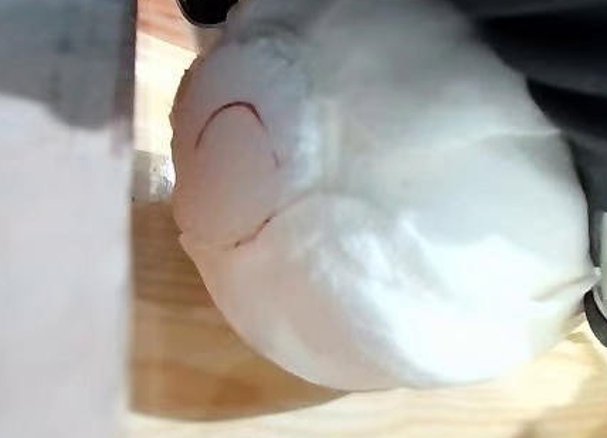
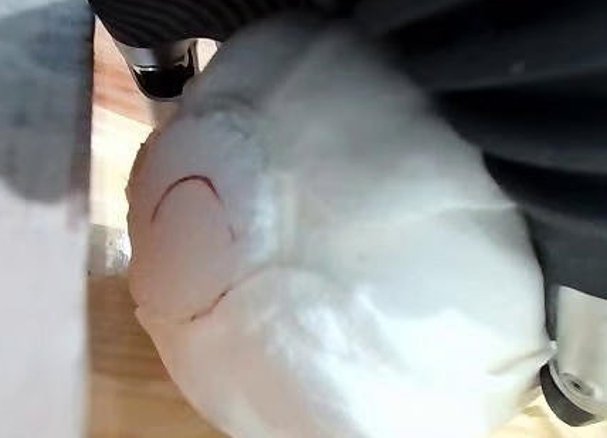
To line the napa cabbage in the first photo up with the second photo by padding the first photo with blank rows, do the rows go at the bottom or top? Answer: top
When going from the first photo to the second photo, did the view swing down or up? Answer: up
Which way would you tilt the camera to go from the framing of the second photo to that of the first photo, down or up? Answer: down
